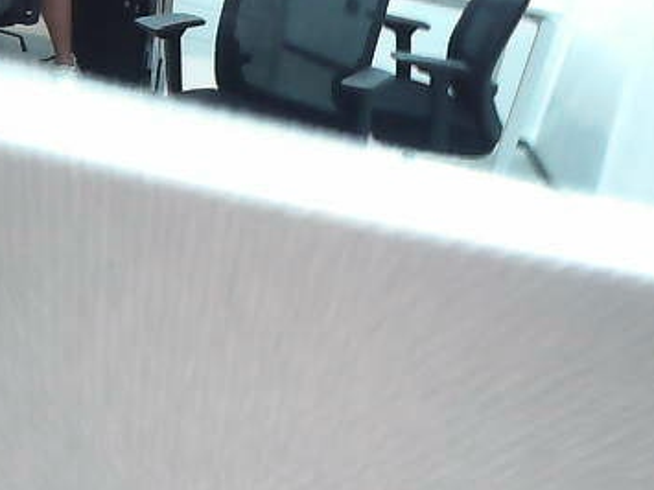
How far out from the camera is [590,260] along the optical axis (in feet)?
0.371

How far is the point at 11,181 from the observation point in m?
0.107

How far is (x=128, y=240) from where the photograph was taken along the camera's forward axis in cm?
10.9

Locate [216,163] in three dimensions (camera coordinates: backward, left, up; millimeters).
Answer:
(-112, 15, 11)

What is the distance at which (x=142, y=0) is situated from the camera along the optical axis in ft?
9.977

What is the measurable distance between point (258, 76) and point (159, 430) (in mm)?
2323

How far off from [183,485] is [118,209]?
46 mm

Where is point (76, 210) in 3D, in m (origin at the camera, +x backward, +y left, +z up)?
(-0.108, 0.032, 0.004)

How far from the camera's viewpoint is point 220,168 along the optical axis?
11.1cm

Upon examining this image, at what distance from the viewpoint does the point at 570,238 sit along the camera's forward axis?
114mm

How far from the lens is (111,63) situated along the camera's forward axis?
10.307 feet

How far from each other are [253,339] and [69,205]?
30 millimetres

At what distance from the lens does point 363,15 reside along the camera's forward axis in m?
2.258

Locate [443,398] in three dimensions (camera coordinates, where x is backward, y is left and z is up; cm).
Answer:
(-11.9, -1.7, -2.2)

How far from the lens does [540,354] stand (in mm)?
116

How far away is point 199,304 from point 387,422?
3.3 cm

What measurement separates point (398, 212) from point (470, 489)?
4.6cm
